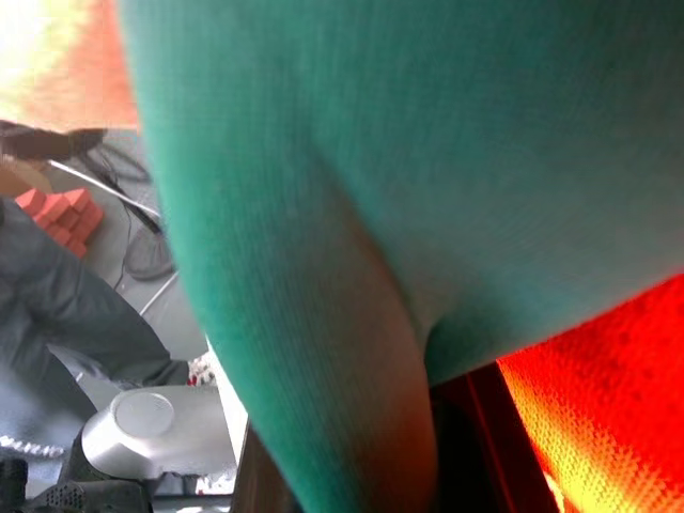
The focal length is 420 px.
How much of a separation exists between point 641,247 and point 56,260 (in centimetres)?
91.5

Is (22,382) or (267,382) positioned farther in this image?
(22,382)

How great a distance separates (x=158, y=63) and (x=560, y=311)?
0.066 metres

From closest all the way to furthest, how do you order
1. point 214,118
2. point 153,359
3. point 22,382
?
point 214,118, point 22,382, point 153,359

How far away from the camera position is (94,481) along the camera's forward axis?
35.1 centimetres

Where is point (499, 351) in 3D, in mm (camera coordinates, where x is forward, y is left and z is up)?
(67, -26, -15)

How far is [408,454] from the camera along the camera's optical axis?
0.190 feet

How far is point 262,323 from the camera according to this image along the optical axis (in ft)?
0.174

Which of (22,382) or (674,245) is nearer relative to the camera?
(674,245)

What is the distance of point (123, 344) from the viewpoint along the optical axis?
881mm

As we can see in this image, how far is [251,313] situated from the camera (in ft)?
0.174

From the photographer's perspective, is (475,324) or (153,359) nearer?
(475,324)

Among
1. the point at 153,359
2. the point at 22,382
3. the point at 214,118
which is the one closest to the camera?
the point at 214,118

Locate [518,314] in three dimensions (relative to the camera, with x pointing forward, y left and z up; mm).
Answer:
(64, -28, -9)

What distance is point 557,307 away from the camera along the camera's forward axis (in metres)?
0.065

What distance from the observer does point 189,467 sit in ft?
1.297

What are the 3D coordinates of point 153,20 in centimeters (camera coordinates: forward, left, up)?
(4.7, 2.1, 2.7)

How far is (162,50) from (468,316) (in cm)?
5.4

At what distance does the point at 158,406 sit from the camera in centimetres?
39.9

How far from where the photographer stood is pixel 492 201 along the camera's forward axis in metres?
0.058

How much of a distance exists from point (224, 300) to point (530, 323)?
0.046m

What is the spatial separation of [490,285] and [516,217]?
0.035 feet
